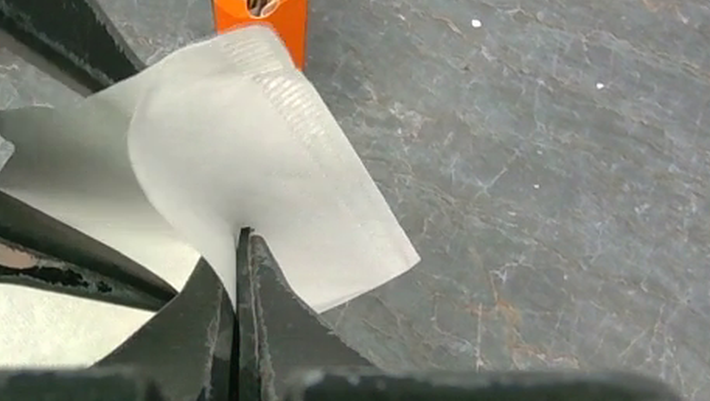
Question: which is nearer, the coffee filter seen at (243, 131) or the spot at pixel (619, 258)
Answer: the coffee filter seen at (243, 131)

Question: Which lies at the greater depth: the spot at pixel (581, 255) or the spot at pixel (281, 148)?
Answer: the spot at pixel (581, 255)

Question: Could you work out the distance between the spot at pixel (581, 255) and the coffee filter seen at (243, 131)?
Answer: 37 cm

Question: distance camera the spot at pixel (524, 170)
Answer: 48 cm

